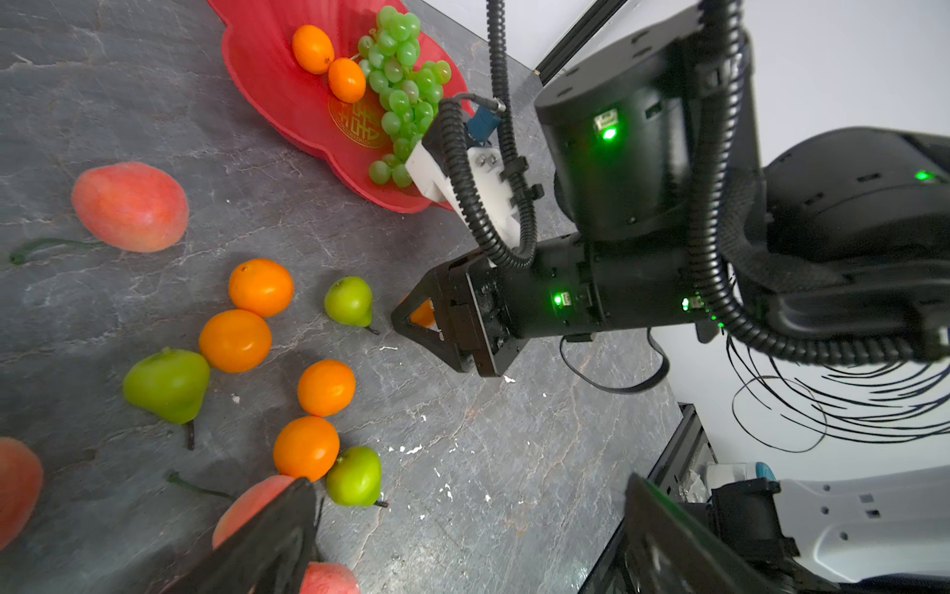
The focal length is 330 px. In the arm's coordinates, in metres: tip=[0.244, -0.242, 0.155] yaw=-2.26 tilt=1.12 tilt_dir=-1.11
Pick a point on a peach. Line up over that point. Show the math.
Peach: at (130, 203)
Going straight down, the gripper lands at: (302, 495)
Gap right in the picture: about -0.115 m
Gap up in the picture: about 0.113 m
Picture right, in the arm's axes = (cos(yaw), sin(yaw)) = (cos(-2.26), sin(-2.26)) = (-0.636, -0.772)
Picture up, in the arm's axes = (-sin(yaw), cos(yaw)) = (0.772, -0.636)
Move = gap right * picture right + gap up * picture up = -0.115 * (-0.636, -0.772) + 0.113 * (0.772, -0.636) = (0.160, 0.017) m
Target = tip + move = (0.244, -0.242) + (0.160, 0.017) = (0.404, -0.225) m
Length of the move = sqrt(0.160^2 + 0.017^2) = 0.161 m
Lined up already (within 0.02 m)? 0.161 >= 0.02, so no
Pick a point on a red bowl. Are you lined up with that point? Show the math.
Red bowl: at (331, 128)
Going straight down, the gripper lands at: (302, 495)
Gap right in the picture: about -0.038 m, ignoring height (the point only appears right of the landing spot because of the viewpoint)
Gap up in the picture: about 0.267 m
Picture right, in the arm's axes = (cos(yaw), sin(yaw)) = (cos(-2.26), sin(-2.26)) = (-0.636, -0.772)
Picture up, in the arm's axes = (-sin(yaw), cos(yaw)) = (0.772, -0.636)
Move = gap right * picture right + gap up * picture up = -0.038 * (-0.636, -0.772) + 0.267 * (0.772, -0.636) = (0.230, -0.140) m
Target = tip + move = (0.244, -0.242) + (0.230, -0.140) = (0.474, -0.382) m
Length of the move = sqrt(0.230^2 + (-0.140)^2) = 0.269 m
Lined up (within 0.02 m)? 0.269 >= 0.02, so no
